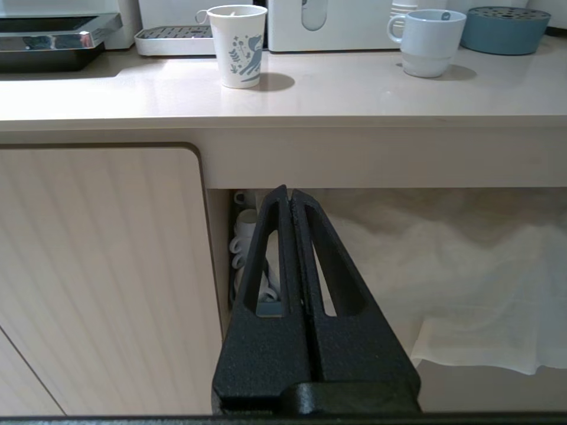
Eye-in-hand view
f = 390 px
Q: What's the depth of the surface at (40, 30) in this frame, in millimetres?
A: 536 millimetres
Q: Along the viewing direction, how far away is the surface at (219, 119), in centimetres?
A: 44.3 centimetres
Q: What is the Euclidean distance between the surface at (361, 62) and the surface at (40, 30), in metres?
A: 0.478 metres
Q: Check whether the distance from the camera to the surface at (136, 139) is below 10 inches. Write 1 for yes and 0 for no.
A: 0
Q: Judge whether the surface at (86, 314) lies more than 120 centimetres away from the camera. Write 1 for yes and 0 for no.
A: 0
